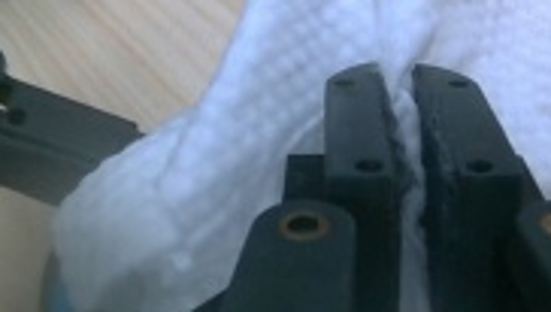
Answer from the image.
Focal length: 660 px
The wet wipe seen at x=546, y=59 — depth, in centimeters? 9.6 cm
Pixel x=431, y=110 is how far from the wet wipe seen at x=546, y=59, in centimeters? 2.9 cm
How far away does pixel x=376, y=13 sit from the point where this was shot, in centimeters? 9.9 cm
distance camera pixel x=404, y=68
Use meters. 0.094 m
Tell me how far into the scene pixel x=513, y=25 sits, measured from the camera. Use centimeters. 10.0 cm
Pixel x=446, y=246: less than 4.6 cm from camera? No
